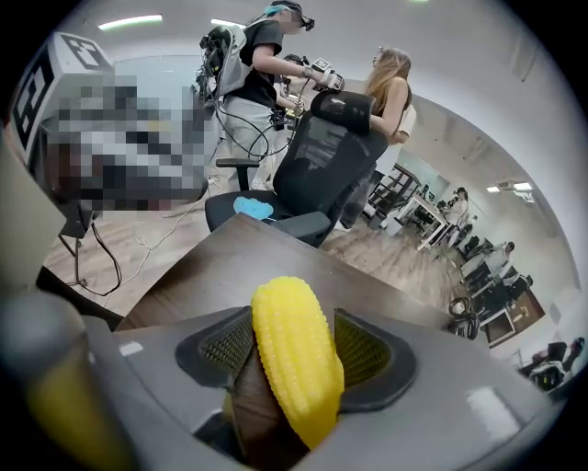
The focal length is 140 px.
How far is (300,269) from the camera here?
169 millimetres

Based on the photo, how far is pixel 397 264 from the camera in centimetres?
156.0

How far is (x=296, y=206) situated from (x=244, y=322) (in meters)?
0.731

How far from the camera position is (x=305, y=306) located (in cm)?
10.0

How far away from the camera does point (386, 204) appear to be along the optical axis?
202.6 centimetres

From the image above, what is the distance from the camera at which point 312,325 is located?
93 mm

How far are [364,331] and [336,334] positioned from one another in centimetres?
3.5

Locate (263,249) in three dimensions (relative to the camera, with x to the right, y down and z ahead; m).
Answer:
(-0.038, 0.014, 0.172)

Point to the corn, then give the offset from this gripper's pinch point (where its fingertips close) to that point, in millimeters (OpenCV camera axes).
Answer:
(292,354), offset (6, 25, -29)

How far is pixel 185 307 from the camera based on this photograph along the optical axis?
9.7 centimetres

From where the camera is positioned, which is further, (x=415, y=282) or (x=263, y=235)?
(x=415, y=282)

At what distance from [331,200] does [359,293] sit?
0.521 meters

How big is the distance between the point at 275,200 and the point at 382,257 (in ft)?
4.934

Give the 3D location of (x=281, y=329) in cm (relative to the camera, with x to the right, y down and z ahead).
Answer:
(-0.8, 6.5, 8.9)

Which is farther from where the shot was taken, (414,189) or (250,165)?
(414,189)

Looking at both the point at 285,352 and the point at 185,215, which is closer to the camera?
the point at 285,352

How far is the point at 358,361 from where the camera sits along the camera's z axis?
6.5cm

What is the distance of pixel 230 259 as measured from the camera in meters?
0.147
